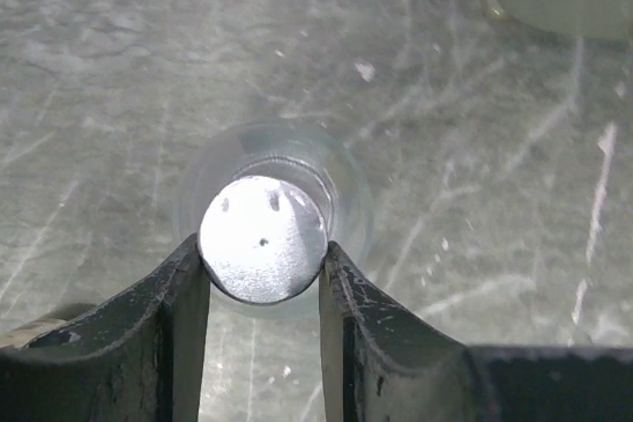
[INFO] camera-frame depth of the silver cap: 125 mm
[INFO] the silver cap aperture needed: 31 mm
